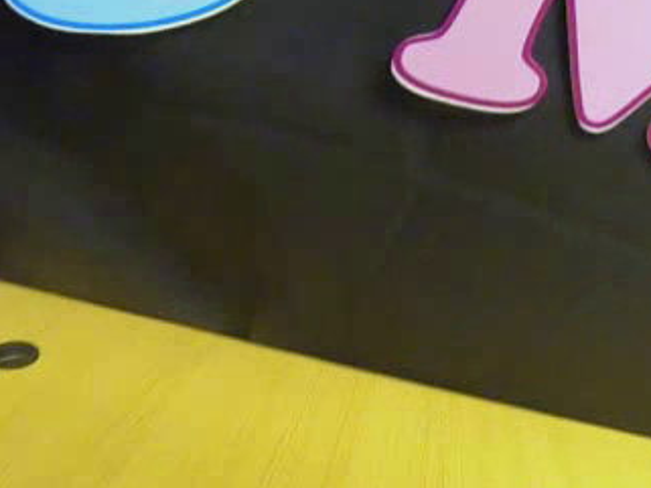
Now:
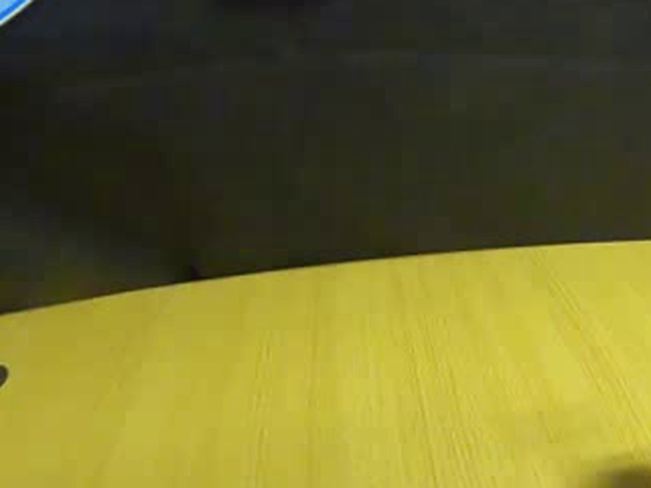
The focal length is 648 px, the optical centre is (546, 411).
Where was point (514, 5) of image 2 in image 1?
[632, 186]
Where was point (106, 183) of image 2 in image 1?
[200, 219]
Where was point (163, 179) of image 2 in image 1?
[254, 238]
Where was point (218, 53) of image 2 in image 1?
[351, 139]
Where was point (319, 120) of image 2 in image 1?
[419, 239]
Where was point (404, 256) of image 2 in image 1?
[441, 387]
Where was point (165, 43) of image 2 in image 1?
[311, 111]
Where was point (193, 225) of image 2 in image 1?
[262, 291]
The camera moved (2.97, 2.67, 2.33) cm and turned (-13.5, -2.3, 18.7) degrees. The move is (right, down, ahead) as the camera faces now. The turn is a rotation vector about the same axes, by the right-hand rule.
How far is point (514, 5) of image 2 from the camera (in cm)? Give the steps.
In image 1: (632, 186)
Lens distortion: too large to triangulate
Estimated depth ~ 41.3 cm
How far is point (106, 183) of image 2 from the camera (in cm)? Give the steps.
In image 1: (200, 219)
Lens distortion: too large to triangulate
Estimated depth ~ 42.7 cm
